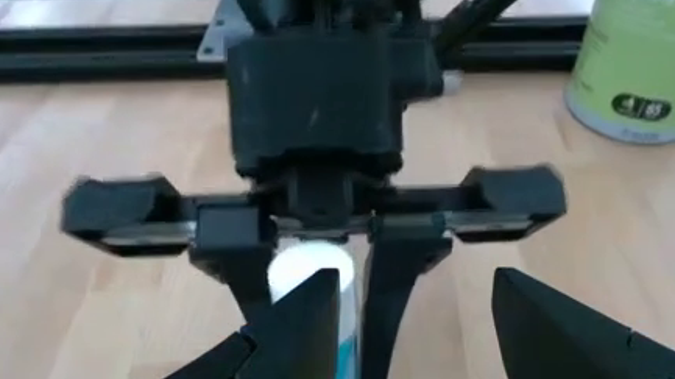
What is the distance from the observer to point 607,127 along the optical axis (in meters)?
0.40

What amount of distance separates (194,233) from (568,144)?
326 mm

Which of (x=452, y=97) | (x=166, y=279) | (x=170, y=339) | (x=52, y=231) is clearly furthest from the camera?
(x=452, y=97)

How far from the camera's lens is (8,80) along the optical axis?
0.51 metres

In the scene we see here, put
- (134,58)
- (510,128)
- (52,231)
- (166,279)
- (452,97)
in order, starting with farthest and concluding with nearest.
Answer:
(134,58) > (452,97) > (510,128) > (52,231) > (166,279)

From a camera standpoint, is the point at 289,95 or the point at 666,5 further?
the point at 666,5

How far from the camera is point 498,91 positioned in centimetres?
46.0

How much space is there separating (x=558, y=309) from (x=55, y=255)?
1.178 feet

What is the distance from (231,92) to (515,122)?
33.8 centimetres

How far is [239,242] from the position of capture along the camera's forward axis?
17.8 cm

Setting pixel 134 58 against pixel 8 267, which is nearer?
pixel 8 267

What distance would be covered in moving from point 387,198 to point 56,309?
0.25m

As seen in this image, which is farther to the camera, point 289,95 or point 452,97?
point 452,97

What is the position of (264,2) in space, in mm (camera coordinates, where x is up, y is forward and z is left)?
(65, 177, 25)

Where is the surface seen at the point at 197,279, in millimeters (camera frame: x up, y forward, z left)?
(-59, 334, 91)

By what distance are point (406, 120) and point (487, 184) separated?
0.26 metres

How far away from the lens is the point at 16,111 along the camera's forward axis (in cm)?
47.8

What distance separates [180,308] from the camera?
0.32 meters

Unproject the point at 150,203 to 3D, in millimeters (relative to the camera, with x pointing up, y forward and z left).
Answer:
(-5, 182, 66)

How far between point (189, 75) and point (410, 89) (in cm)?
39.6

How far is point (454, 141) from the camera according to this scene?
41.4 centimetres

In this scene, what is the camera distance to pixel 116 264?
1.137ft

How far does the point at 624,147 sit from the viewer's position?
397 millimetres
